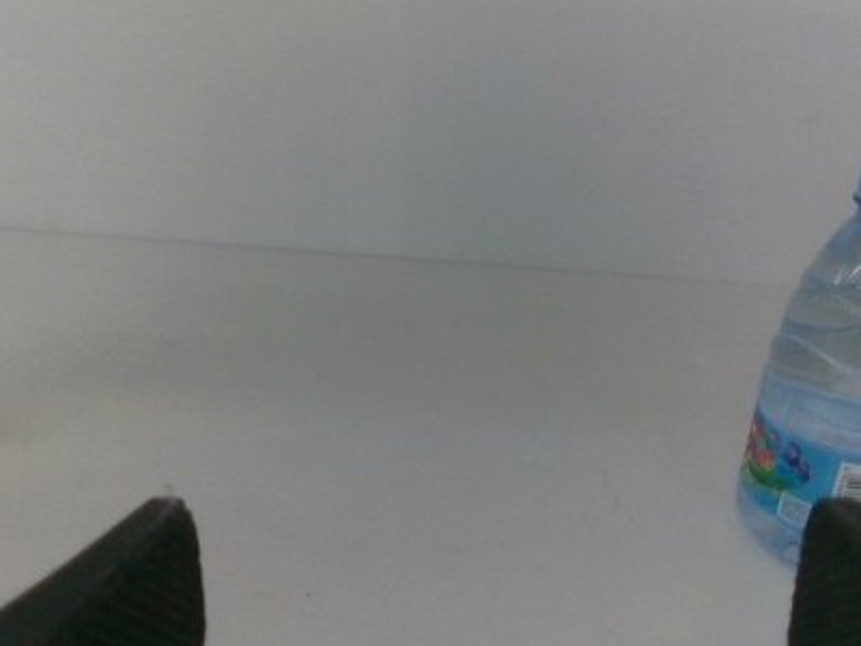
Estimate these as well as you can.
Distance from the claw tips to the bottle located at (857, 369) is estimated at 278 millimeters.
